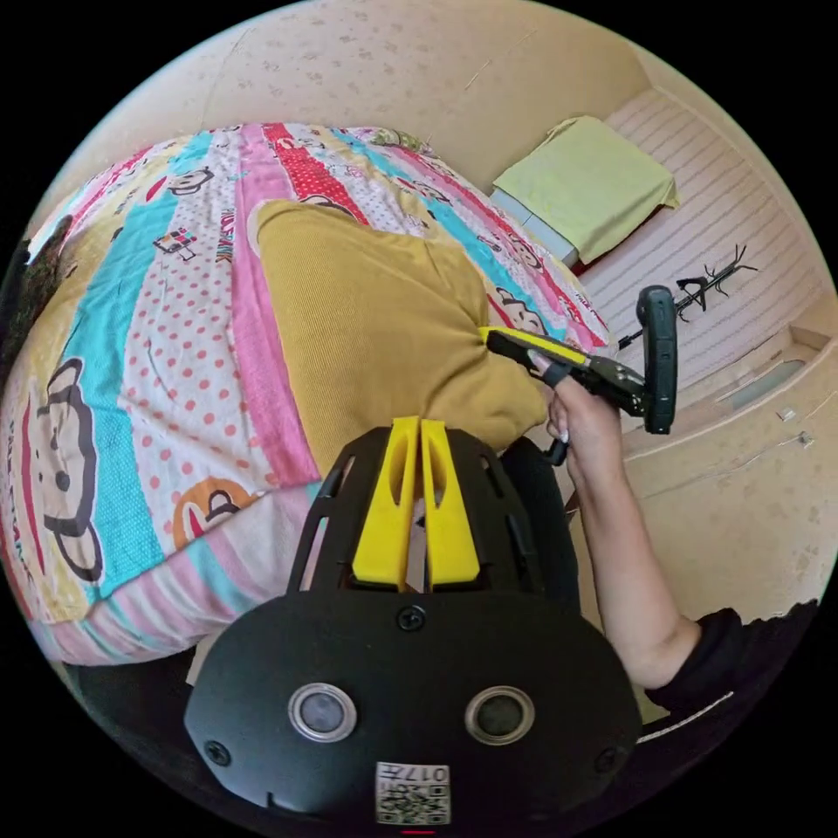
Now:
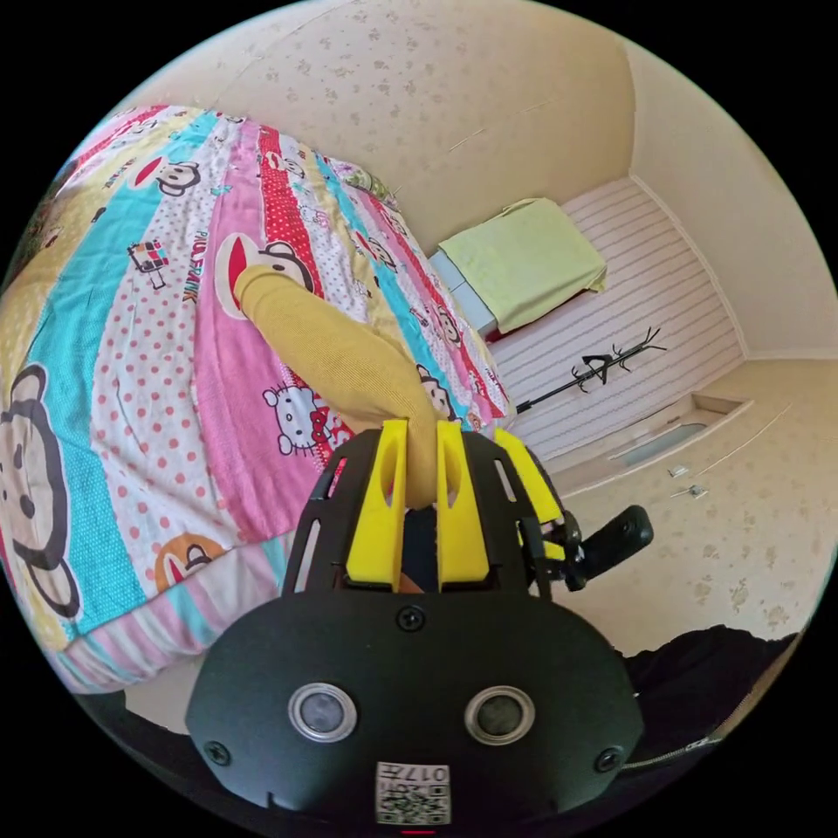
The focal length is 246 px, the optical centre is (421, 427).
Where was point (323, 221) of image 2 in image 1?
[356, 173]
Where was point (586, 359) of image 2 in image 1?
[680, 283]
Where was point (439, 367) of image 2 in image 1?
[523, 290]
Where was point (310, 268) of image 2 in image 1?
[351, 209]
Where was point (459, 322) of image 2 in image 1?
[536, 248]
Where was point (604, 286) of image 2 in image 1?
[679, 201]
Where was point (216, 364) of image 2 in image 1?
[255, 306]
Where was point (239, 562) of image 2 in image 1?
[275, 511]
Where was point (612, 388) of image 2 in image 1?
[712, 316]
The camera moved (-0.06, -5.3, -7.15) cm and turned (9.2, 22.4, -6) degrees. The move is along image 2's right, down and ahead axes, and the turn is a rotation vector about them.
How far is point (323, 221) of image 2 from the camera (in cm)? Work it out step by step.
In image 1: (356, 173)
Lens distortion: too large to triangulate
Estimated depth ≈ 52.2 cm
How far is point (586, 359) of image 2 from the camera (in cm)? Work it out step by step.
In image 1: (680, 283)
Lens distortion: too large to triangulate
Estimated depth ≈ 196.6 cm
